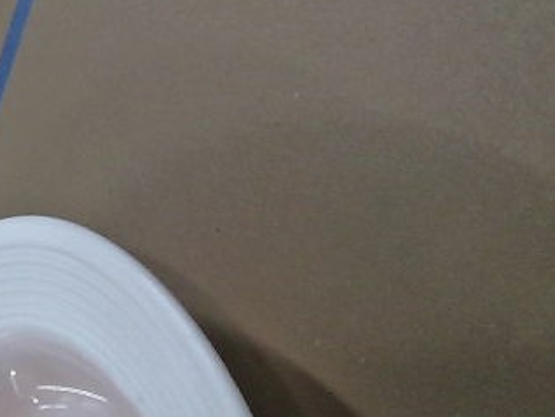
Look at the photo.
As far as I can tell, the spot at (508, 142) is 16.4 cm from the camera.
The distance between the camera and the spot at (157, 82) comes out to 23.0 cm.
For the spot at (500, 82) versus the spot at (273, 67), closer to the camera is the spot at (500, 82).
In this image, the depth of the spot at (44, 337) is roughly 20.0 cm.
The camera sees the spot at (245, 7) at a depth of 21.2 cm.
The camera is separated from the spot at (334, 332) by 18.5 cm.
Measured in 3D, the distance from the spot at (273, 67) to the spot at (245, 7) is 2.0 cm.
